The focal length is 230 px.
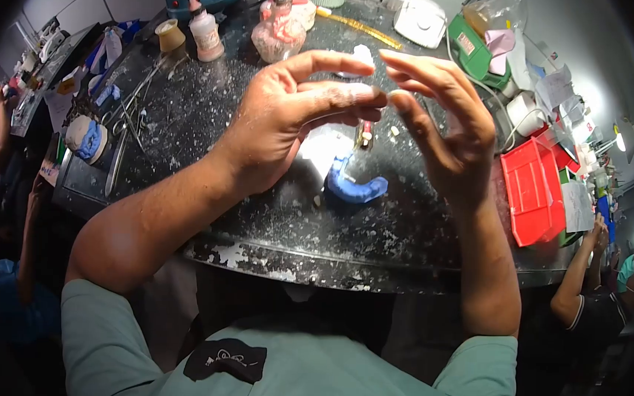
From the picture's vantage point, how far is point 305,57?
0.15 meters

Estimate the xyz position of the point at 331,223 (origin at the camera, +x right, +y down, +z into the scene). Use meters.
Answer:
(0.016, 0.027, 0.245)

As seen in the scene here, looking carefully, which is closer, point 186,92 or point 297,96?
point 297,96

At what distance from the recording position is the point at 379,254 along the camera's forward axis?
24.5 centimetres

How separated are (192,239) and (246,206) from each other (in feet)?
0.23

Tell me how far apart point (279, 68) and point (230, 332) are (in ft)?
1.18

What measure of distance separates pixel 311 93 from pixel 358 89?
0.112 feet

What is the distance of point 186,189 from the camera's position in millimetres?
154

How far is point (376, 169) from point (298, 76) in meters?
0.15

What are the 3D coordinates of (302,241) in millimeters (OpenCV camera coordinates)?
(-16, 46, 237)

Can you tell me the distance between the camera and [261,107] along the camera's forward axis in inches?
5.68

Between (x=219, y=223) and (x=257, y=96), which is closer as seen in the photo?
(x=257, y=96)

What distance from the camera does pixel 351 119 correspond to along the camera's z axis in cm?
17.8

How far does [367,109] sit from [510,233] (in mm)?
345

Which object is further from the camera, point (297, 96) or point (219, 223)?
point (219, 223)

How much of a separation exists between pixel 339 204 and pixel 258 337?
24.2 centimetres

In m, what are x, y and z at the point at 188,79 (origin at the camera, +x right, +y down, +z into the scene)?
(-0.190, -0.177, 0.265)

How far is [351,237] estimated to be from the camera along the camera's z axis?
245 mm

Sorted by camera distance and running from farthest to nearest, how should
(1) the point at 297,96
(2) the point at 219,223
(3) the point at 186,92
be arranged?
(3) the point at 186,92 > (2) the point at 219,223 > (1) the point at 297,96

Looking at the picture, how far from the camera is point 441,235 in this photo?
0.856 feet

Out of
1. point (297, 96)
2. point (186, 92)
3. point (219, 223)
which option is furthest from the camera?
point (186, 92)

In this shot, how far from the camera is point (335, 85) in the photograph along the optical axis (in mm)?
147

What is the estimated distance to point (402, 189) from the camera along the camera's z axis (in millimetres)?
268
